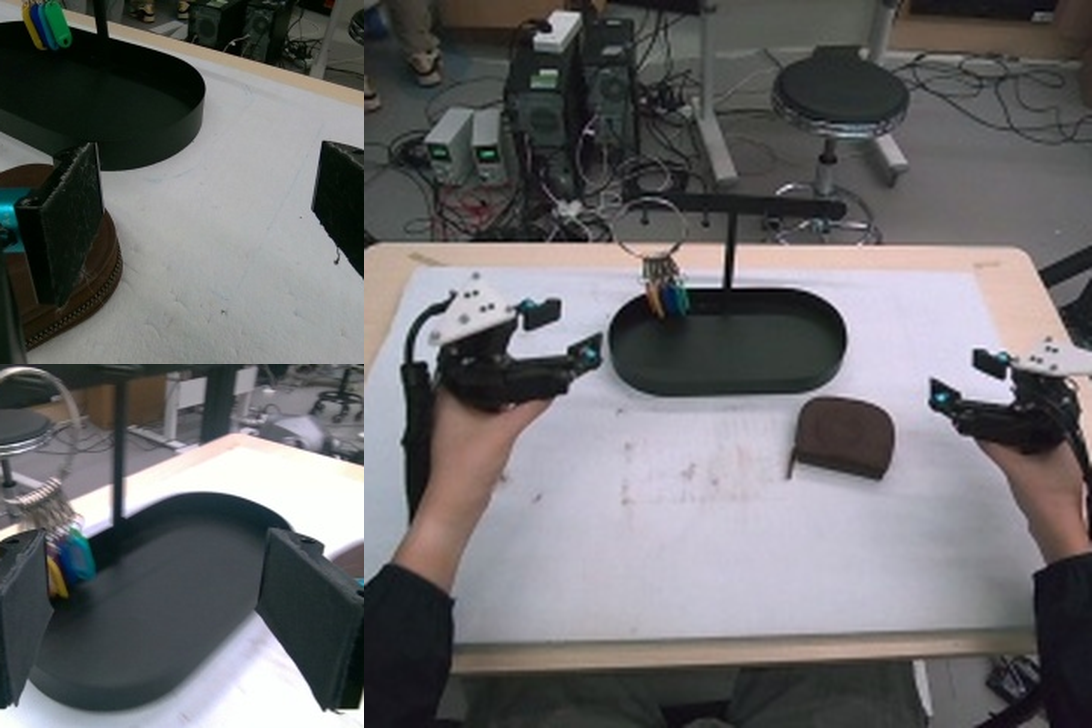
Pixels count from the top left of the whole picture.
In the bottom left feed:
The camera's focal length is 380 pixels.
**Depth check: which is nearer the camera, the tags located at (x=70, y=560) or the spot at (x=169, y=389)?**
the tags located at (x=70, y=560)

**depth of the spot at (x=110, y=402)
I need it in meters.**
about 2.43 meters

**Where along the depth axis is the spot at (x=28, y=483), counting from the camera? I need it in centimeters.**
about 170 centimeters

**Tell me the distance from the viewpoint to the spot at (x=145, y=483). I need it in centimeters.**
about 55 centimeters

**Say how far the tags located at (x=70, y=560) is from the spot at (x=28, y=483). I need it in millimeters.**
about 1565 millimeters

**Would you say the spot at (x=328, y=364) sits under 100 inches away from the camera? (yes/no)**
no

